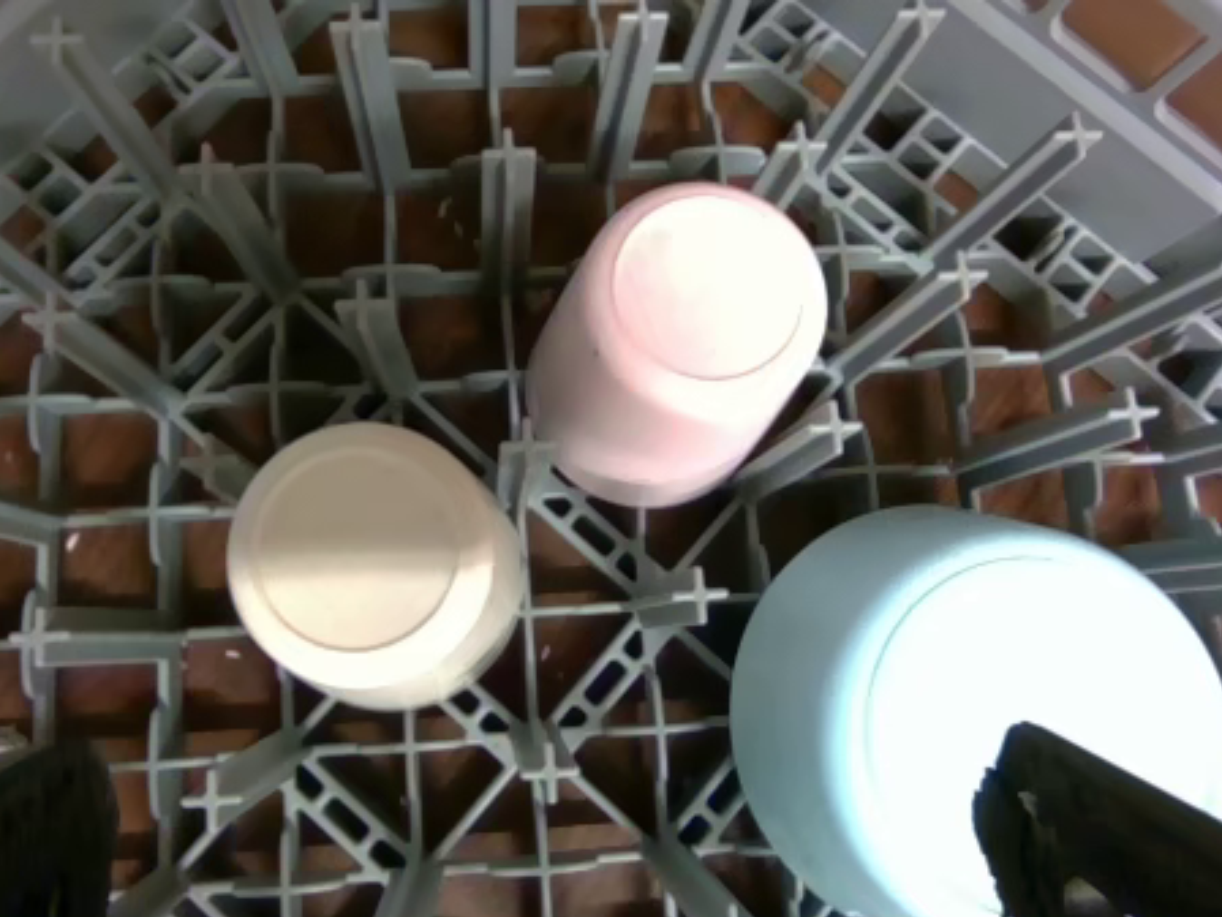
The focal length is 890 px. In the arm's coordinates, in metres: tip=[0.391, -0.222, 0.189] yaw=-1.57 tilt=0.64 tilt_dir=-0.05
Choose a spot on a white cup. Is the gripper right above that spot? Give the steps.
White cup: pixel (374, 572)
Going straight down, the gripper lands at: (513, 723)
Gap right in the picture ≈ -0.031 m
Gap up in the picture ≈ 0.036 m
Picture right, in the arm's axes = (cos(yaw), sin(yaw)) = (cos(-1.57), sin(-1.57)) = (0.001, -1.000)
Picture up, in the arm's axes = (-sin(yaw), cos(yaw)) = (1.000, 0.001)
Move = gap right × picture right + gap up × picture up = -0.031 × (0.001, -1.000) + 0.036 × (1.000, 0.001) = (0.036, 0.031) m
New position = tip + move = (0.391, -0.222) + (0.036, 0.031) = (0.427, -0.191) m
Length of the move = √(0.036² + 0.031²) = 0.048 m
Lined up (within 0.02 m)? 0.048 ≥ 0.02, so no
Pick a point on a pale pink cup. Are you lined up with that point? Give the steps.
Pale pink cup: pixel (684, 330)
Going straight down, the gripper lands at: (513, 723)
Gap right in the picture ≈ 0.036 m
Gap up in the picture ≈ 0.092 m
Picture right, in the arm's axes = (cos(yaw), sin(yaw)) = (cos(-1.57), sin(-1.57)) = (0.001, -1.000)
Picture up, in the arm's axes = (-sin(yaw), cos(yaw)) = (1.000, 0.001)
Move = gap right × picture right + gap up × picture up = 0.036 × (0.001, -1.000) + 0.092 × (1.000, 0.001) = (0.092, -0.036) m
New position = tip + move = (0.391, -0.222) + (0.092, -0.036) = (0.483, -0.258) m
Length of the move = √(0.092² + (-0.036)²) = 0.099 m
Lined up (within 0.02 m)? 0.099 ≥ 0.02, so no
